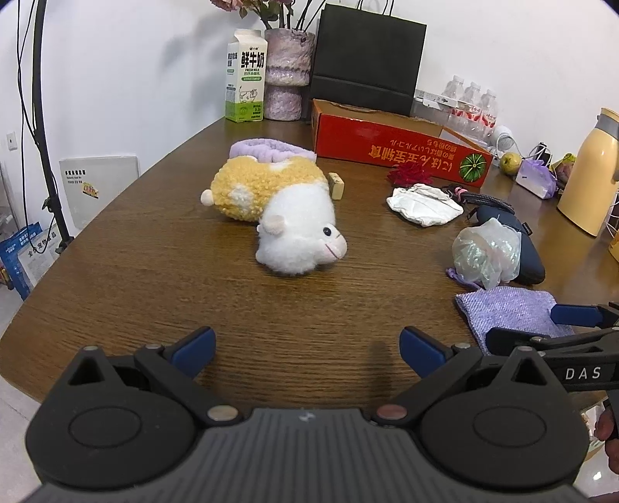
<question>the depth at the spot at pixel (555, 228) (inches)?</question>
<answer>16.0 inches</answer>
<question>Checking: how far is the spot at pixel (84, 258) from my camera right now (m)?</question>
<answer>0.196 metres</answer>
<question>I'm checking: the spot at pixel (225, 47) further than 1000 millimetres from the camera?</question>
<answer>no</answer>
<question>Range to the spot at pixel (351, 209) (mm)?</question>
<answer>311 millimetres</answer>
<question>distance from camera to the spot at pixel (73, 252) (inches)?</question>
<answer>7.9 inches</answer>
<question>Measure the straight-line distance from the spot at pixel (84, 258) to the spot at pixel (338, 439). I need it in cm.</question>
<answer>25.0 centimetres</answer>
